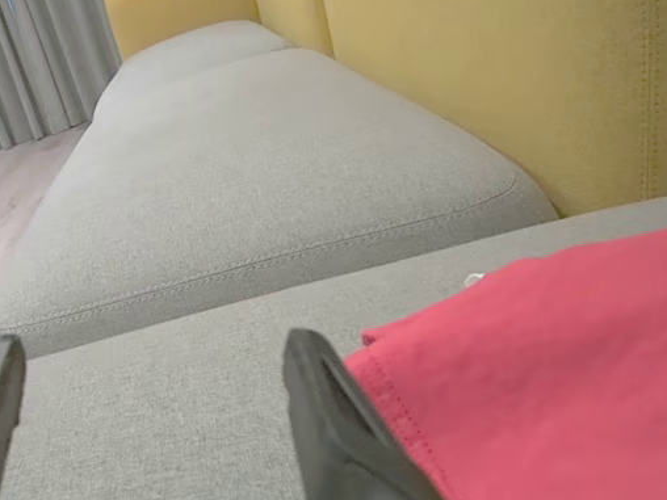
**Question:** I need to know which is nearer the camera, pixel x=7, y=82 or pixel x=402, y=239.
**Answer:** pixel x=402, y=239

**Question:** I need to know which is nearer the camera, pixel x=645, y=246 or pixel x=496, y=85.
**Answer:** pixel x=645, y=246

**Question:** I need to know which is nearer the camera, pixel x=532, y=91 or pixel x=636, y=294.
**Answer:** pixel x=636, y=294

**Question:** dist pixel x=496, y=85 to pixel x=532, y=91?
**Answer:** Roughly 7.3 centimetres.

